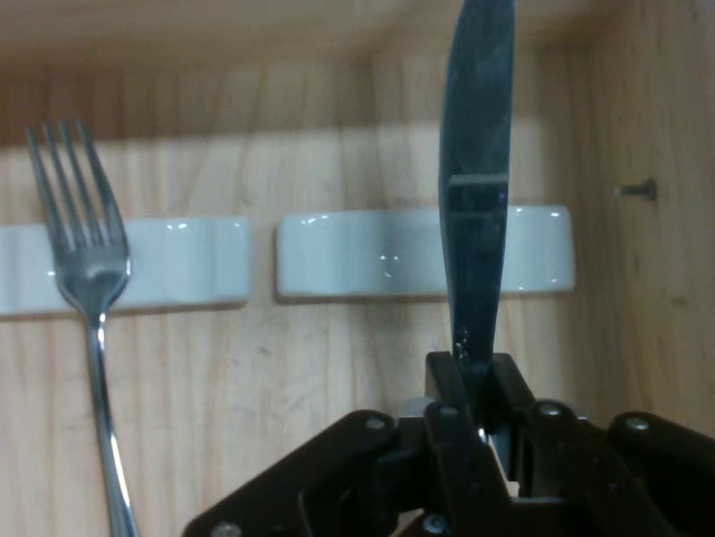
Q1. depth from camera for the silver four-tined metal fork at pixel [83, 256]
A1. 24.3 centimeters

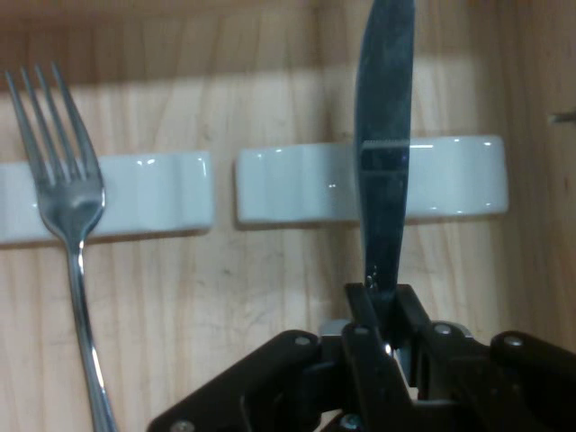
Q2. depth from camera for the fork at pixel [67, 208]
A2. 21.8 centimeters

